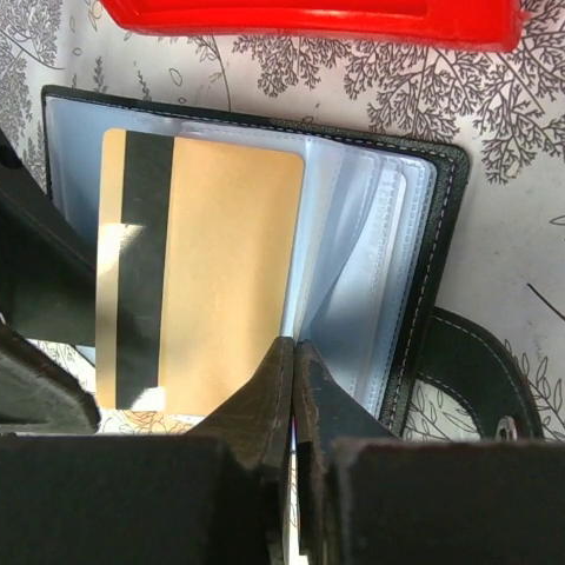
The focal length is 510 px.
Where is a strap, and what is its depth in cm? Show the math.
Pixel: (467, 365)
Edges: (460, 403), (506, 351)
Size in the image = sqrt((506 - 460)**2 + (403 - 351)**2) = 69 px
Real size ~ 1.8 cm
Distance = focal length * real size / size in the image = 510 * 1.8 / 69 = 13.3 cm
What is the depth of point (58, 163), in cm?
17.5
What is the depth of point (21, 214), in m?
0.155
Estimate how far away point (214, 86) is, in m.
0.175
